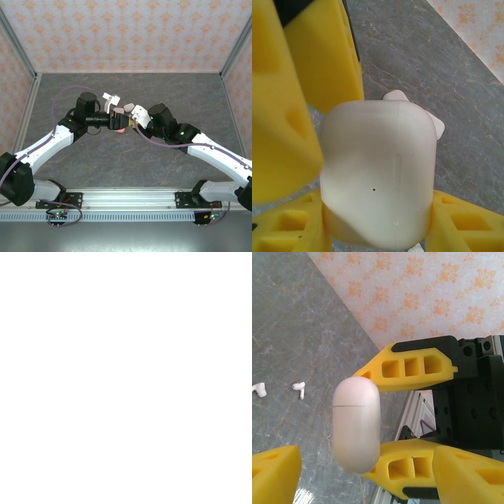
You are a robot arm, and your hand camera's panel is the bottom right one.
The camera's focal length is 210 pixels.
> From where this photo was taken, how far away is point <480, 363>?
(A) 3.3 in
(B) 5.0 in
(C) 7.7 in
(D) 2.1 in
(B)
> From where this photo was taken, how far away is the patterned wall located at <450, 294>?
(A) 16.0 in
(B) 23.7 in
(B)
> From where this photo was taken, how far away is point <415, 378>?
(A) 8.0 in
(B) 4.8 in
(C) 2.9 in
(B)
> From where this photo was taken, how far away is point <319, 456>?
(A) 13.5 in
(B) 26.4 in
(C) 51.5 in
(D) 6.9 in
(A)
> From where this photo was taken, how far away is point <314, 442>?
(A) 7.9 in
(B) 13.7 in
(B)
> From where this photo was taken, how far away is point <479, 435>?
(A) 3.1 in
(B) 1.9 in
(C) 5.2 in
(C)
